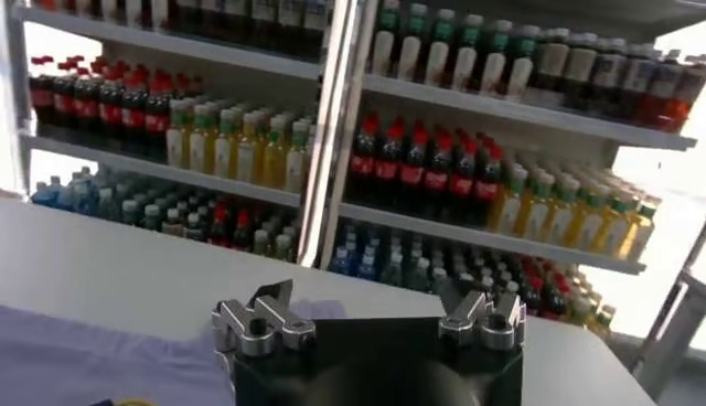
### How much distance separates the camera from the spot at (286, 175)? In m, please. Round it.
~1.06 m.

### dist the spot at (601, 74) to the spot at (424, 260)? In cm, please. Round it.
~68 cm.

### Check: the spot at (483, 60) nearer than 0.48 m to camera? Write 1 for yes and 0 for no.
0

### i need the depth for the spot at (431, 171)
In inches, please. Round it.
~40 in.

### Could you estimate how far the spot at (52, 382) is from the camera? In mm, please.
~284 mm.

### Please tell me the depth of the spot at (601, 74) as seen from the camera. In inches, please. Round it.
~37 in.

